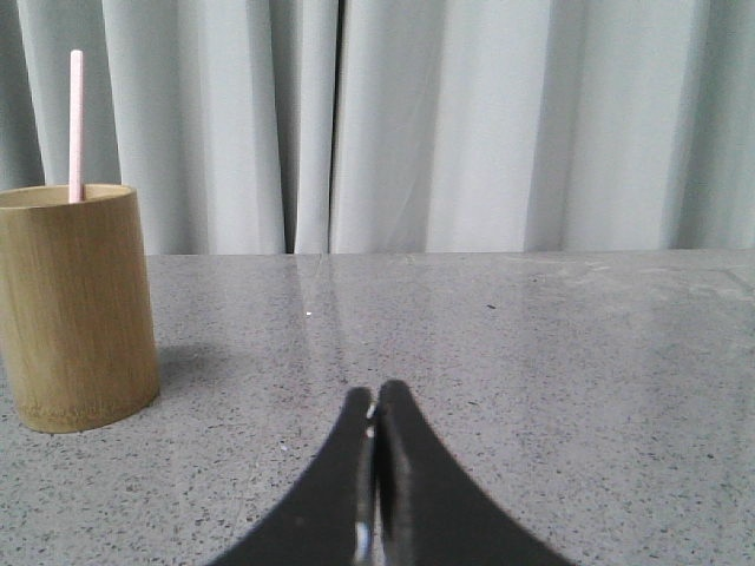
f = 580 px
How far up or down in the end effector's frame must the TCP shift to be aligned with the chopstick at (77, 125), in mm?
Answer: Up: 27 mm
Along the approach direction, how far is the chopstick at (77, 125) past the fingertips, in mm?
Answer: About 268 mm
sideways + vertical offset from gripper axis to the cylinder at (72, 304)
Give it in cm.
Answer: Left: 16.2 cm, then down: 5.4 cm
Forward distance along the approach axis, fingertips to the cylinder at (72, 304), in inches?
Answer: About 7.2 in
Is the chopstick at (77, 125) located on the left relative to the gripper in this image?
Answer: Yes
